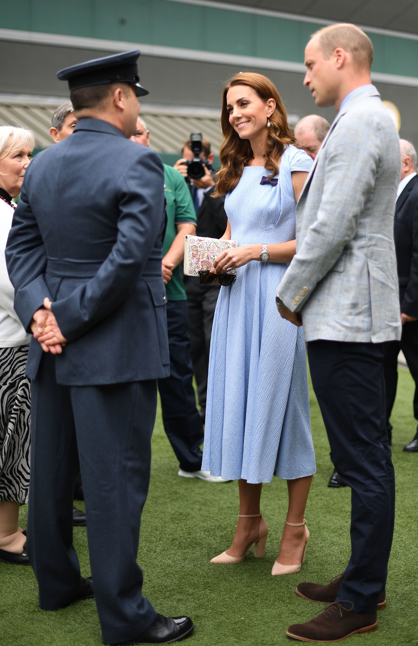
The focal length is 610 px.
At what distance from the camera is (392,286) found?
160 centimetres

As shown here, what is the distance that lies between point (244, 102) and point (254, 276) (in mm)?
623

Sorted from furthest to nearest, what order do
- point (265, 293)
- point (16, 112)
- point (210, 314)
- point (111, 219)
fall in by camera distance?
1. point (16, 112)
2. point (210, 314)
3. point (265, 293)
4. point (111, 219)

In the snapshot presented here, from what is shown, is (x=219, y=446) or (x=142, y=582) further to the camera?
(x=219, y=446)

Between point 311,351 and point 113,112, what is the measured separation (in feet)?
2.71

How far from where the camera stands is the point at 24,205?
169 cm

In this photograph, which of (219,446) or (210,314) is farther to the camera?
(210,314)

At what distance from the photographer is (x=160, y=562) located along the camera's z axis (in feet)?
7.43

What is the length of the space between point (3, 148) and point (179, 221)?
118 cm

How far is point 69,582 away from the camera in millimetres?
1865

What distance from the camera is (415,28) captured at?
9.16 m

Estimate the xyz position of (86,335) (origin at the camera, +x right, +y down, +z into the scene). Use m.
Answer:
(-0.31, 0.03, 1.57)

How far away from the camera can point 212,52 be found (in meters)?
8.05

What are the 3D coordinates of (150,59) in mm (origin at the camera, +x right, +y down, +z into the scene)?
(-737, -3339, 7738)

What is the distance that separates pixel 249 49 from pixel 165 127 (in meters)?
1.69

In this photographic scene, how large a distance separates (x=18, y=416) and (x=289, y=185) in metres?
1.27

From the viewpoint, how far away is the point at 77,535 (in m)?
2.55

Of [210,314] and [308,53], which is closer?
[308,53]

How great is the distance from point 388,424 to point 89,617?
207 centimetres

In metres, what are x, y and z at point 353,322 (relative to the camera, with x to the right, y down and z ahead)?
(0.37, 0.00, 1.58)

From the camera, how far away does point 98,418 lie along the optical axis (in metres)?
1.58

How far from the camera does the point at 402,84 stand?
932cm

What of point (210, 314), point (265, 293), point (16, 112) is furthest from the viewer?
point (16, 112)
